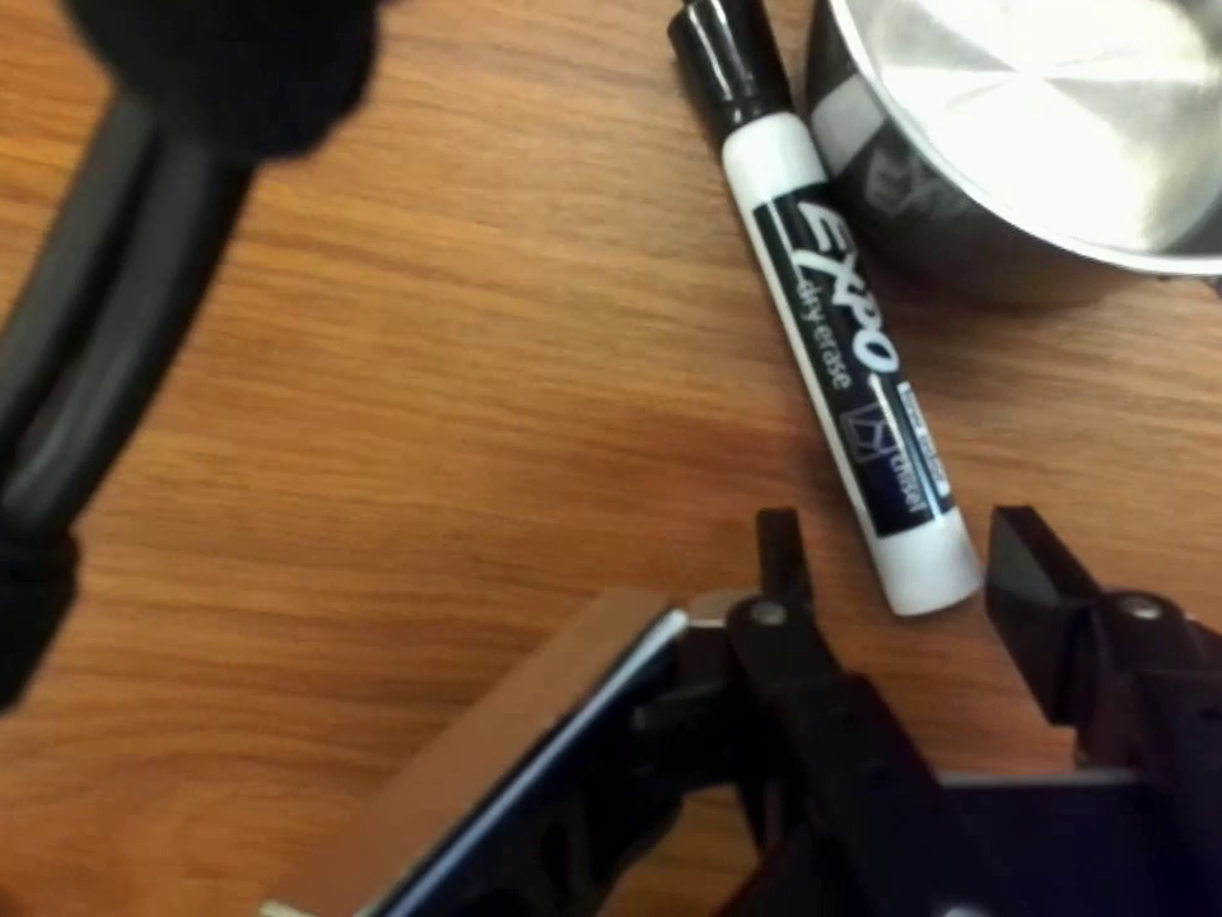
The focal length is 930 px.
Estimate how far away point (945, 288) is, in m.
0.188
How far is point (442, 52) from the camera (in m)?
0.188
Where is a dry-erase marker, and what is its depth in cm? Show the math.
Pixel: (850, 369)
Edges: (779, 319), (867, 284)
Size in pixels = sqrt((867 - 779)^2 + (319 - 284)^2) = 95 px
True size: about 1.8 cm
Depth = focal length * true size / size in pixels = 930 * 1.8 / 95 = 17.6 cm
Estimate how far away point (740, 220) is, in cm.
19.0
